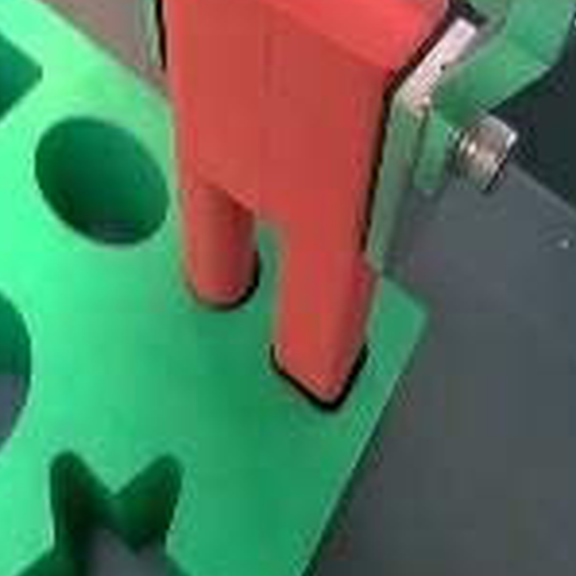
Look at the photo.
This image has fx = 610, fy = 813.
Q1. What depth does the camera see the spot at (237, 102) at?
A1. 5.2 inches

Q2. Is the camera more than 19 inches away from the spot at (121, 191)?
A2. No

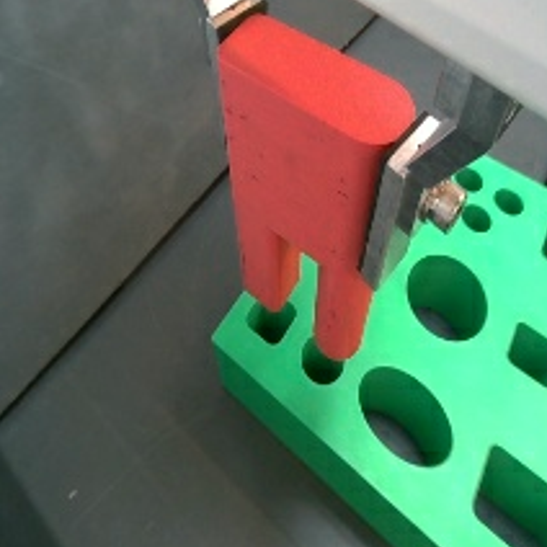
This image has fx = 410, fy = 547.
Q3. What depth does the camera see the spot at (272, 375) at?
A3. 9.7 inches

Q4. Is the camera more than 30 inches away from the spot at (47, 261)?
A4. No

